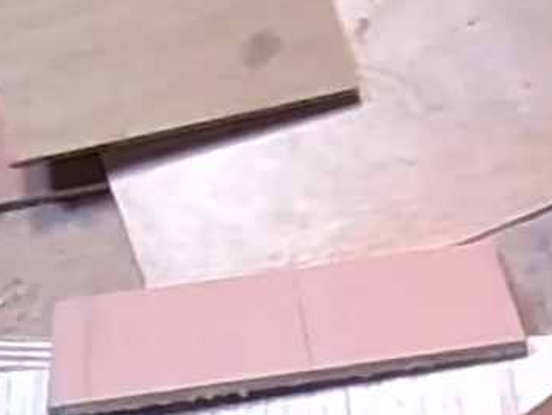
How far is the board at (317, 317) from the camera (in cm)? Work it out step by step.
Endpoints: (47, 368), (515, 301)
Physical size: about 24.2 cm
Size in the image = sqrt((515 - 47)^2 + (368 - 301)^2) = 473 px
Focal length: about 1130 px
Distance = focal length * physical size / size in the image = 1130 * 24.2 / 473 = 57.8 cm
